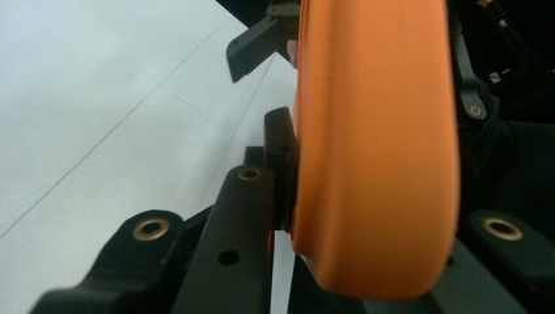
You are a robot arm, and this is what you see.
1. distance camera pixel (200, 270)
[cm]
5.2
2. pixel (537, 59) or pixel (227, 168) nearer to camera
pixel (227, 168)
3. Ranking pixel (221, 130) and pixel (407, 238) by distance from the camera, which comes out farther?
pixel (221, 130)
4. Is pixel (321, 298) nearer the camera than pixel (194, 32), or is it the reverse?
pixel (321, 298)
